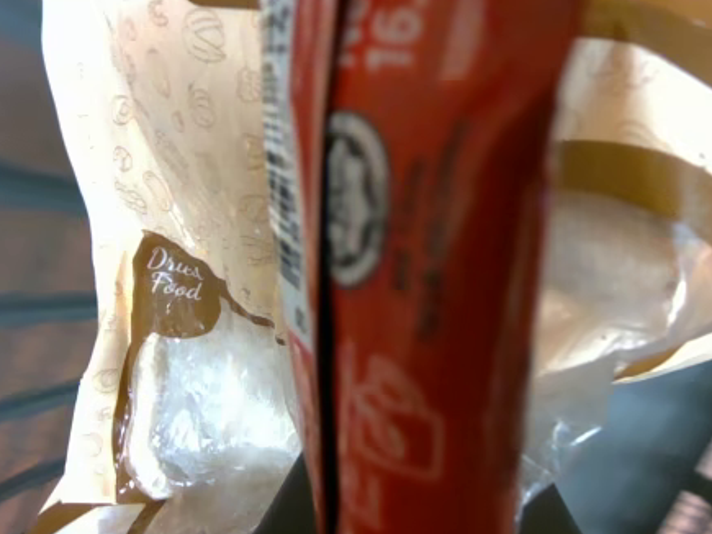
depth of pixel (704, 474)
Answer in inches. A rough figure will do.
The camera is 8 inches from pixel (704, 474).
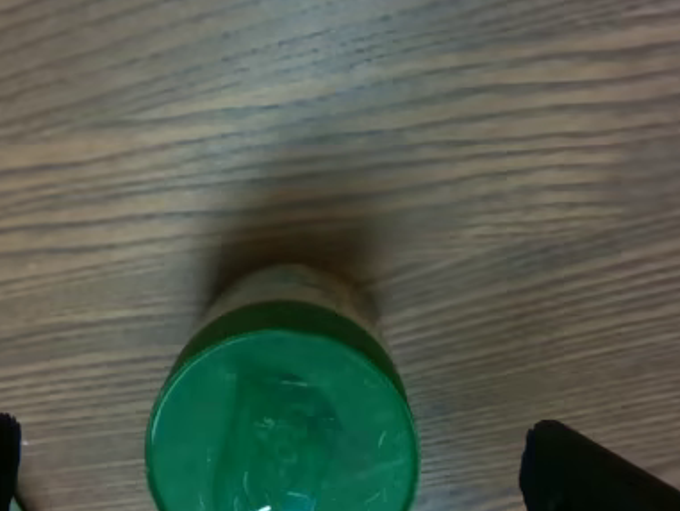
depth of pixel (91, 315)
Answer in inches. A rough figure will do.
The camera is 8 inches from pixel (91, 315).
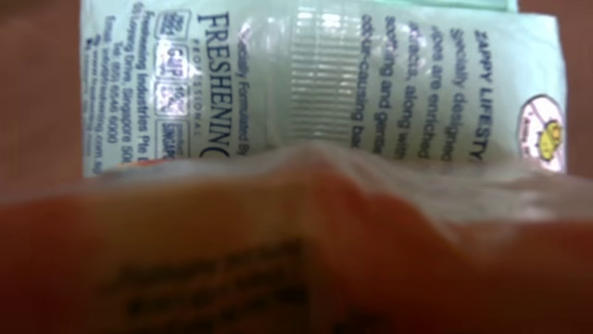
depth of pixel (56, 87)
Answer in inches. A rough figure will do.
The camera is 17 inches from pixel (56, 87).
